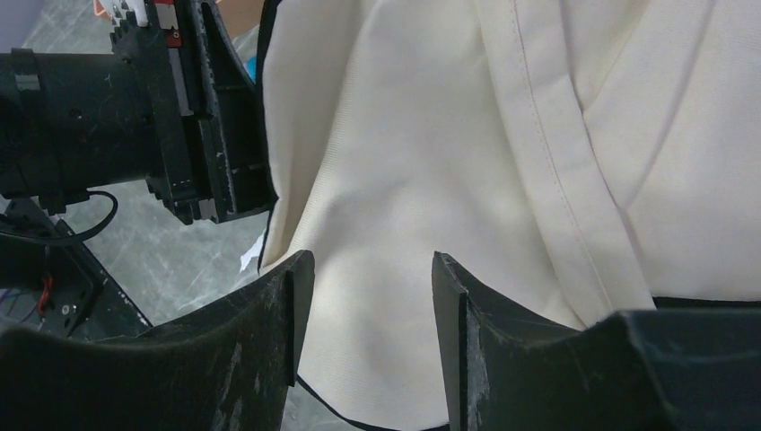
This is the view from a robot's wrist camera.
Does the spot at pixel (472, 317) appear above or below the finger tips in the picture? below
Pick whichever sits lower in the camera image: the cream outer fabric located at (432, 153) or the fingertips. the fingertips
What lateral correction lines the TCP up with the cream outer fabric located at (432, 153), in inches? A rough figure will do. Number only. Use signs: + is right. 1
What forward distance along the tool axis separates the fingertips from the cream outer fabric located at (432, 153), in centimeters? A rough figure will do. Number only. 7
